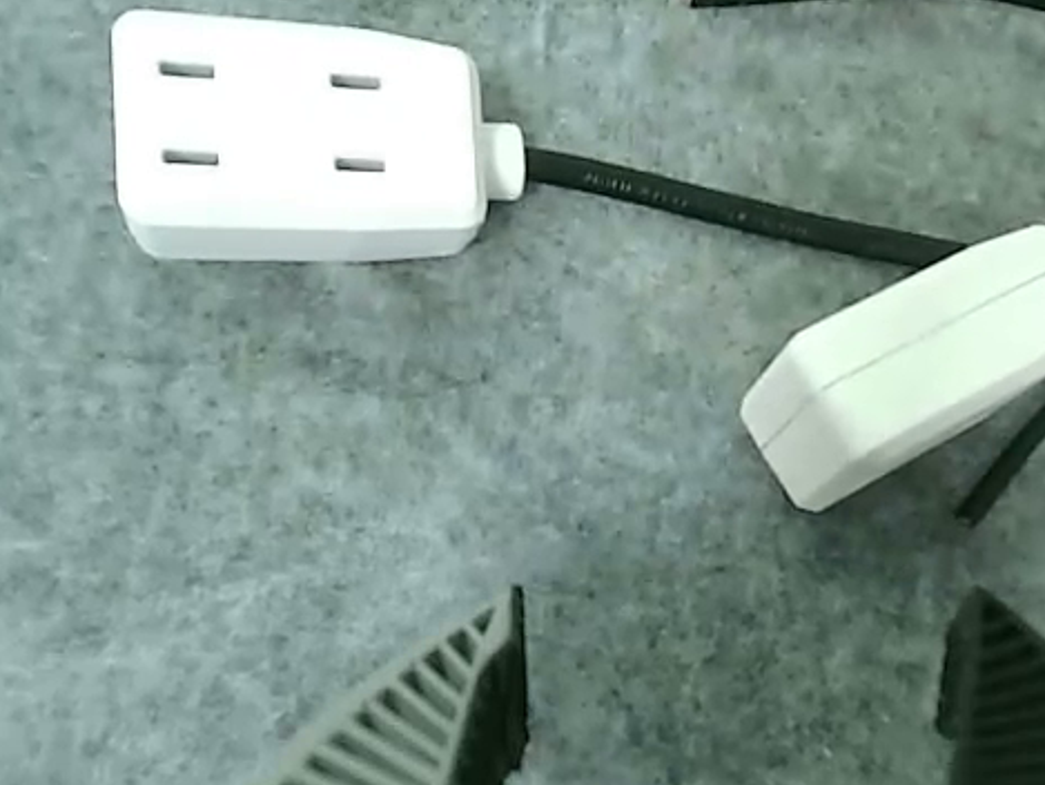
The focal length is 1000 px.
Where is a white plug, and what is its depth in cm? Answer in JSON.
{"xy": [275, 139], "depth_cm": 13.8}
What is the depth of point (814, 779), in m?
0.156
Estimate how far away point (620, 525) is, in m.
0.158
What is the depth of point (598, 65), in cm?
16.8
